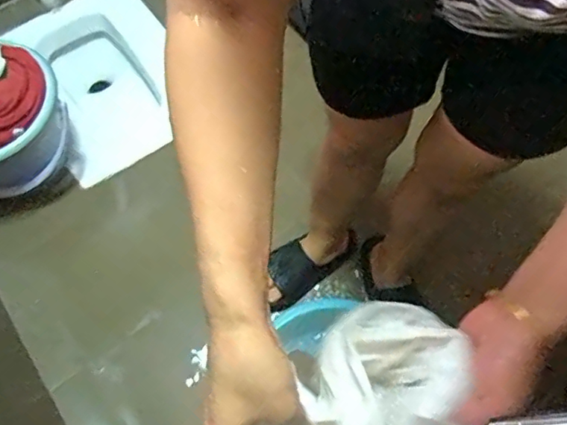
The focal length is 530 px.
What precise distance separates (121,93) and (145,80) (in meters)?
0.086

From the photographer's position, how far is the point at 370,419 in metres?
0.436

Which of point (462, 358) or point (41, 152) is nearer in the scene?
point (462, 358)

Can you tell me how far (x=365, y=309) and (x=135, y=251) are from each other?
99.9 cm

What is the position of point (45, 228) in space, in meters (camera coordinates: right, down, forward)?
(-0.547, 0.038, 1.198)

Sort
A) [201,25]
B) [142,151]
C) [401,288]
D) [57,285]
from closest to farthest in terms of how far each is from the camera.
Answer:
[201,25], [401,288], [57,285], [142,151]

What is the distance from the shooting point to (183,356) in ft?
3.544

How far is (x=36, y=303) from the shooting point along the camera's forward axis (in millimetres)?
1183

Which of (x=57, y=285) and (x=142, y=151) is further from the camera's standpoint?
(x=142, y=151)

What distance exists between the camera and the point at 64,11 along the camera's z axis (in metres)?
1.494

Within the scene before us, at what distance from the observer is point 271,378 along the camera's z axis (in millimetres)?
325

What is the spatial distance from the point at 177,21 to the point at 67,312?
1.070 metres

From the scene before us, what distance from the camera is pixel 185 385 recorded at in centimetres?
105.0

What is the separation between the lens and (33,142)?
1.053 meters

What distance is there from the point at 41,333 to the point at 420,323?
102.6cm

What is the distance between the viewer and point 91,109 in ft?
5.124

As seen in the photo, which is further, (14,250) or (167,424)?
(14,250)

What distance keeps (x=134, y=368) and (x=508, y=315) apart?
843 mm

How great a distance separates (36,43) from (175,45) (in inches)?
52.62

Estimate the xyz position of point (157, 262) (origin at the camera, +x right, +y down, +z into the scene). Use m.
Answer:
(-0.335, 0.133, 1.391)

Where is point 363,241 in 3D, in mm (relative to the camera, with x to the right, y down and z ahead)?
(174, 66, 1172)

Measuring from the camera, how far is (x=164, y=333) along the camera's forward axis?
1.105 m

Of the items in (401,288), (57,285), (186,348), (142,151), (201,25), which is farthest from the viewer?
(142,151)
